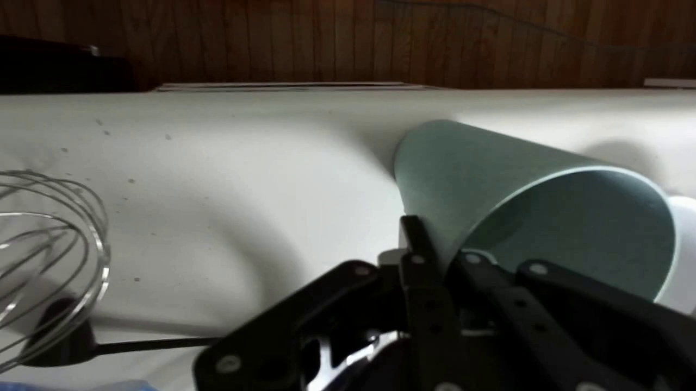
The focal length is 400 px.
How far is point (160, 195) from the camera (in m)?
0.223
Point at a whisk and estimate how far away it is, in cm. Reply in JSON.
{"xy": [54, 220], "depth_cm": 20.9}
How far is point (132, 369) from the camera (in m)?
0.252
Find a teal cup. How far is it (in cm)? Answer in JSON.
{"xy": [528, 213], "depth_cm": 20.9}
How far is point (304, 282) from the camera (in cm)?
26.9
